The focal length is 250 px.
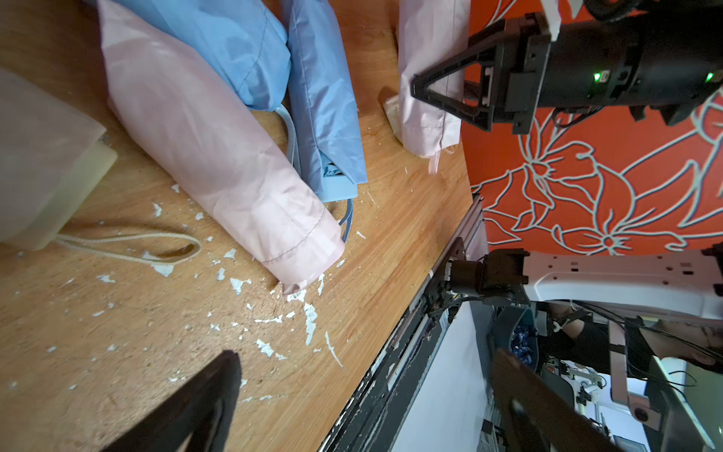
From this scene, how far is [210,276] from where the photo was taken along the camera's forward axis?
18.9cm

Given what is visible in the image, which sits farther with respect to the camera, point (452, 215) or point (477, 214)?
point (477, 214)

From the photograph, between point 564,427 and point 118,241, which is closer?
point 564,427

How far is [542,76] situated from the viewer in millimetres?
191

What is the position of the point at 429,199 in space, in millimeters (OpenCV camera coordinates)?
(119, -34, 475)

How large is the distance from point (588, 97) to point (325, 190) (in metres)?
0.228

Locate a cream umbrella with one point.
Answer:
(43, 156)

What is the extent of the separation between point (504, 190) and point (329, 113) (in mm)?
630

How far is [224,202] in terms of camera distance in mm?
165

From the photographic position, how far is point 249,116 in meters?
0.175

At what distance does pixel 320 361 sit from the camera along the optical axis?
10.43 inches

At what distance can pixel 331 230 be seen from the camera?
216mm

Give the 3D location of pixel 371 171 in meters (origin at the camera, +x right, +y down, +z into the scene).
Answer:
(0.007, -0.060, 0.343)

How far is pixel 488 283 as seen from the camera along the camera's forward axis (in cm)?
45.0

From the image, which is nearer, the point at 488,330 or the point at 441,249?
the point at 441,249

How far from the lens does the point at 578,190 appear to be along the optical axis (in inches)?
23.70

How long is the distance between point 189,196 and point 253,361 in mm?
134

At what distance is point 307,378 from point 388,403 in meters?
0.166
